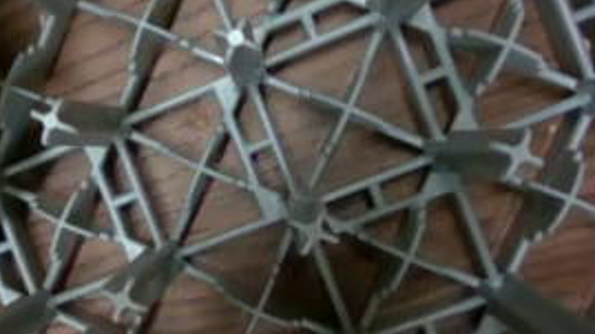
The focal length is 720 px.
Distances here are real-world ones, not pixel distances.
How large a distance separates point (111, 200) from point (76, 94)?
1.77 inches

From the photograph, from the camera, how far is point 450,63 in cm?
26.3

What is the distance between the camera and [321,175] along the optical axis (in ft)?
0.863

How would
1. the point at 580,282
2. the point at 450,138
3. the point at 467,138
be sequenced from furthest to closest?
1. the point at 580,282
2. the point at 450,138
3. the point at 467,138

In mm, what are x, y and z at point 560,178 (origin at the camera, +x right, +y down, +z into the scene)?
(84, 4, 258)

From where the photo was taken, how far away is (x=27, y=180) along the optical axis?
0.261 m

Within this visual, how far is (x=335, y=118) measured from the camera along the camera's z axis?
10.37 inches

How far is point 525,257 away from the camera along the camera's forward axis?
273 millimetres

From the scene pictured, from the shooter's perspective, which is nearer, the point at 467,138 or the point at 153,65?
the point at 467,138

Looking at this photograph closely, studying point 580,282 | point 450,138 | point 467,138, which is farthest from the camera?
point 580,282

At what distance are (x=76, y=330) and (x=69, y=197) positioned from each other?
0.052 m

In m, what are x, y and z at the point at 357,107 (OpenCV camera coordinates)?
(0.020, -0.021, 0.265)

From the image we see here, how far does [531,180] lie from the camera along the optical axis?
10.19 inches

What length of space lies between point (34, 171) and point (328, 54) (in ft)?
0.384

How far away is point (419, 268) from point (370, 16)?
9.0 centimetres

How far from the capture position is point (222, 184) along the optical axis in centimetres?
26.5

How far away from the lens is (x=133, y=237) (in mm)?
261

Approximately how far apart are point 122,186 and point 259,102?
59 mm

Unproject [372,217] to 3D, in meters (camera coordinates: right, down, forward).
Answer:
(0.025, 0.018, 0.261)

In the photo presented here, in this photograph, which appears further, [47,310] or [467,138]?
[47,310]

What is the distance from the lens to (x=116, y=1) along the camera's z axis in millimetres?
267

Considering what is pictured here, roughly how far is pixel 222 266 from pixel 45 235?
69 millimetres
